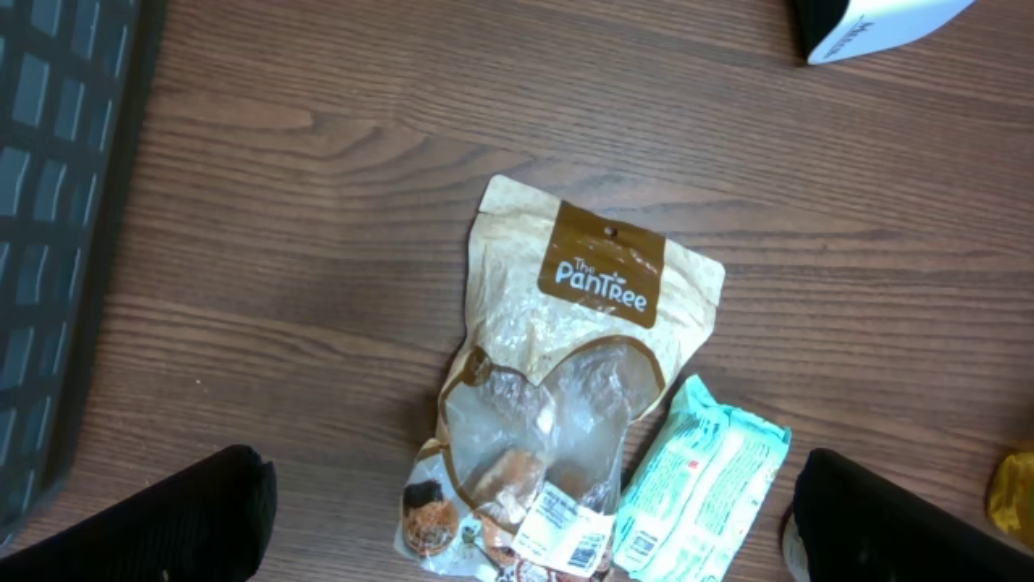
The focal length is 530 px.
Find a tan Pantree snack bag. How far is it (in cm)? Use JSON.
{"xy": [593, 296], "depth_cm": 28.5}
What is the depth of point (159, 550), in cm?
6.8
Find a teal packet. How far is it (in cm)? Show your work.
Pixel: (705, 476)
Opposite edges: (641, 464), (752, 523)
Apparent span = √((752 − 641)² + (523 − 464)²) = 126 px
Physical span ≈ 7.4 cm
Distance from the camera = focal length × physical span / apparent span = 530 × 7.4 / 126 = 31.1 cm
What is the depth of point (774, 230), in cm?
33.0
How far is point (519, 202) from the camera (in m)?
0.308
